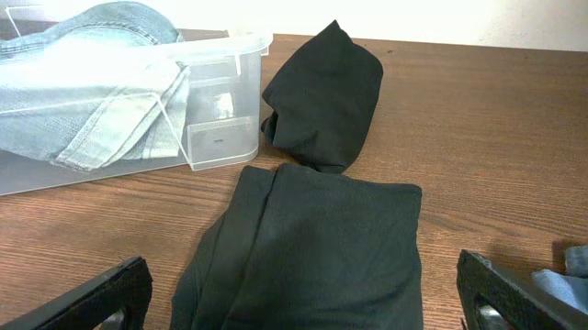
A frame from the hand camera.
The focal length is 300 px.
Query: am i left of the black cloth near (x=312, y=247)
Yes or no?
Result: Yes
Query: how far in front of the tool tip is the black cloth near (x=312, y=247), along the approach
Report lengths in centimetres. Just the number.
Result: 10.9
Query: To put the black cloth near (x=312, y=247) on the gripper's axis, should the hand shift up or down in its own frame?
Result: down
